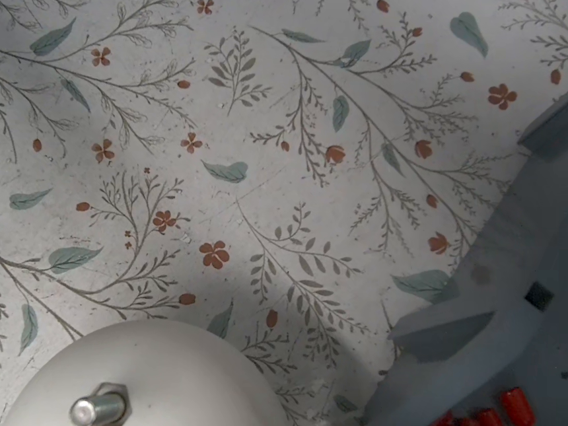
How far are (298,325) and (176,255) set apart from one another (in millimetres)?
79

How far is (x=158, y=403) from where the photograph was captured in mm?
125

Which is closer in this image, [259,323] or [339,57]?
[259,323]

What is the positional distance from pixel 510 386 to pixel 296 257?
5.14 inches

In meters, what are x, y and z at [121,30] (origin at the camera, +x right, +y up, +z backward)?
(-0.109, 0.111, -0.299)

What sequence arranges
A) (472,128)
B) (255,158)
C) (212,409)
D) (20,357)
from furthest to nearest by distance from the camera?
(472,128)
(255,158)
(20,357)
(212,409)

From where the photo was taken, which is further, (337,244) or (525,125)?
(525,125)

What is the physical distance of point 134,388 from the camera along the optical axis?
0.423ft

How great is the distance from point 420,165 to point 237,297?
0.439 ft

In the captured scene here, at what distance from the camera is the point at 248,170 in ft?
0.904

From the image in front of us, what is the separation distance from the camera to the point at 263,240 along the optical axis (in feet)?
0.859

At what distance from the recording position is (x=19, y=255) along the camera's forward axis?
0.242m

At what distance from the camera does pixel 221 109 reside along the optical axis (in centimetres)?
28.7

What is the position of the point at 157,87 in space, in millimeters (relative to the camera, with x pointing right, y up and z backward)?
(-82, 73, -288)

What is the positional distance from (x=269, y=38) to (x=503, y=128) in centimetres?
15.4

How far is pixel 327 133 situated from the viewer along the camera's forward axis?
0.948 feet

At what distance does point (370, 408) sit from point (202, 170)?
0.520ft

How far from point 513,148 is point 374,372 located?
0.507 feet

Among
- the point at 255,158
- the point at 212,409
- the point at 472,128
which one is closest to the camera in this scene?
the point at 212,409

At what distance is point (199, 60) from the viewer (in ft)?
0.975

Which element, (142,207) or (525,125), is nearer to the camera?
(142,207)

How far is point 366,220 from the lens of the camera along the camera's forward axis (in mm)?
272

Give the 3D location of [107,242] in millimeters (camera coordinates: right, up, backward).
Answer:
(-105, -16, -251)
